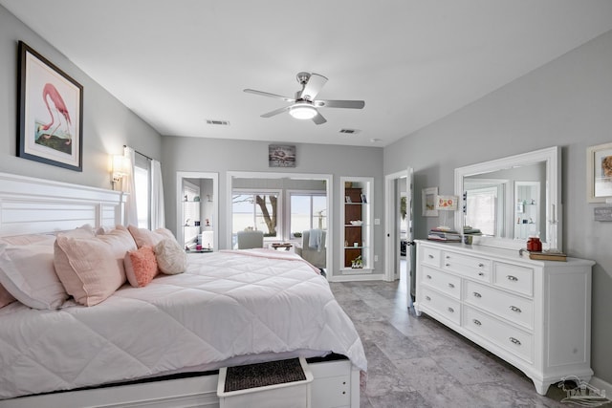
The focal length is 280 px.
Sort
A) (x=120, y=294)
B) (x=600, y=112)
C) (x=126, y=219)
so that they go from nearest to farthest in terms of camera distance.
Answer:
(x=120, y=294) < (x=600, y=112) < (x=126, y=219)

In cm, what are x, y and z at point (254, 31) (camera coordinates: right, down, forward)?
(-38, -127, 204)

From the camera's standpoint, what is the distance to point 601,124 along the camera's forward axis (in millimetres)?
2080

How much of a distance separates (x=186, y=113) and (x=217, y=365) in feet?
10.6

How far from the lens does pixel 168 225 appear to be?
4863 millimetres

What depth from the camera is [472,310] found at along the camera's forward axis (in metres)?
2.76

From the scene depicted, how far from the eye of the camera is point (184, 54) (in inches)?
92.8

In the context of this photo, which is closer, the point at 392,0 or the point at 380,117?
the point at 392,0

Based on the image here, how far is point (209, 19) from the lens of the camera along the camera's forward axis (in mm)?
1926

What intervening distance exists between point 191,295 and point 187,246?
143 inches

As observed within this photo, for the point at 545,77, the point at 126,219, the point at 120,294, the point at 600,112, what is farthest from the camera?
the point at 126,219

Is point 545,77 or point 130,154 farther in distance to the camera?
point 130,154

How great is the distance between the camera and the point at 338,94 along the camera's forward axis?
10.2 ft

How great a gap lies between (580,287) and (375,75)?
7.98 feet

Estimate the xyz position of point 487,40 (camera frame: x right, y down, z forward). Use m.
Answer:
(1.39, -1.25, 2.12)

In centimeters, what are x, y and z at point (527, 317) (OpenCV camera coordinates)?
(176, 91, 220)

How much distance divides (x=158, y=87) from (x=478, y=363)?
4.17 m

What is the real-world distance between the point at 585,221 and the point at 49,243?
3930 mm

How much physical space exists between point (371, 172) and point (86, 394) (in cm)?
511

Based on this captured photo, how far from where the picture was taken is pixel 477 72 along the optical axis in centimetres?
261

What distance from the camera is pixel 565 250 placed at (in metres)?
2.33

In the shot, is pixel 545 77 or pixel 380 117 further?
pixel 380 117

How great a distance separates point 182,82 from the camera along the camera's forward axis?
9.37 ft
